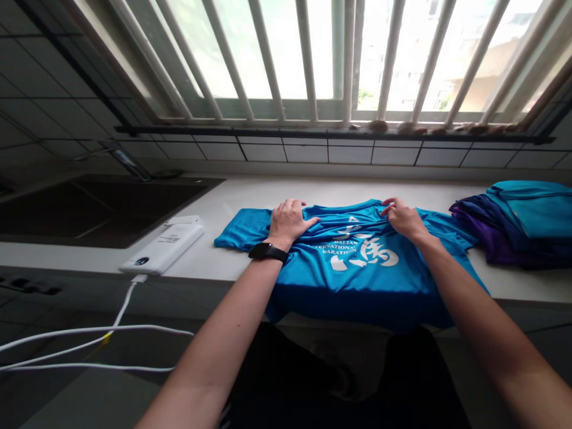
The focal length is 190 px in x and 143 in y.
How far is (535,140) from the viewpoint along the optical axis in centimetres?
36.6

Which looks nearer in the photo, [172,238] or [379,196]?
[172,238]

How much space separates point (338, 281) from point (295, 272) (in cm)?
8.3

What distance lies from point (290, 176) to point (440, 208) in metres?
0.560

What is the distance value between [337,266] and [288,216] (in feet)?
0.539

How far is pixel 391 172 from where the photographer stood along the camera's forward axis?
61.1 centimetres

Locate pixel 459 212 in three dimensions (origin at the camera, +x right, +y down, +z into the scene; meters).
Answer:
(0.398, -0.010, 0.345)

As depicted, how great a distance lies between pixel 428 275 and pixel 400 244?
0.095 metres

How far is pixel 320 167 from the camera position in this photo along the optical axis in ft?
2.258

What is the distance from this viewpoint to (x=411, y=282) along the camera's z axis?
273 millimetres

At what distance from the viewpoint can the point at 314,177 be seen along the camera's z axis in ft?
2.431

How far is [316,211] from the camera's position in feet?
1.579

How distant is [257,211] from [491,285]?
554 mm

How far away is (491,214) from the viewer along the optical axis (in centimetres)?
29.2

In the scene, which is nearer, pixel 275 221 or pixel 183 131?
pixel 275 221

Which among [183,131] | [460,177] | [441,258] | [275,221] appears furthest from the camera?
[183,131]

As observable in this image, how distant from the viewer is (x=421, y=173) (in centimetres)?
57.1

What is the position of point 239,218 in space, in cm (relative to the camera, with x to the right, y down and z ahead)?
(-11.2, 1.5, 53.5)

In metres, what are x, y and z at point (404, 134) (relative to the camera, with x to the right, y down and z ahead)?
(0.344, -0.318, 0.492)

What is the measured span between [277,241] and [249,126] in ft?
1.701

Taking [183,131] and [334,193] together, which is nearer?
[334,193]

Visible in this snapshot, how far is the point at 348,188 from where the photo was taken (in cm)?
64.4

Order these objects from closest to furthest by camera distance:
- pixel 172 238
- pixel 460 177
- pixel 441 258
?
pixel 441 258 → pixel 172 238 → pixel 460 177
